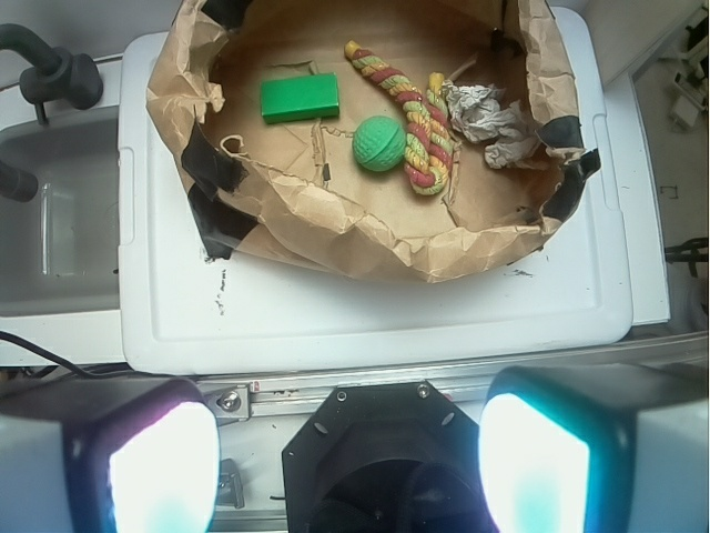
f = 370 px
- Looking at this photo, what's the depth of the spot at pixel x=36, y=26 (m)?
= 0.271
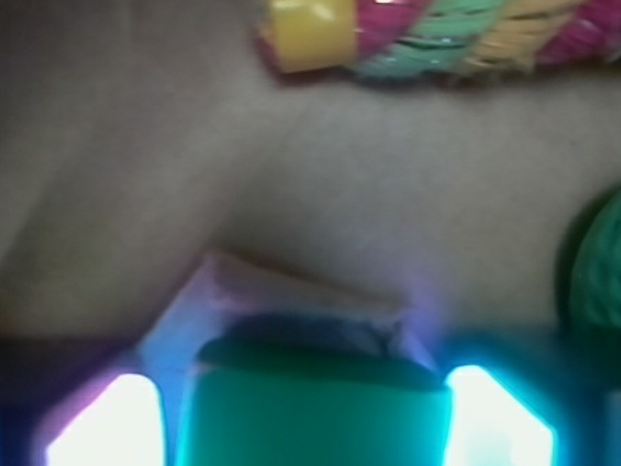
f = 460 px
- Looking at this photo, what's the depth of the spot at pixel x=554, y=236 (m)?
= 0.068
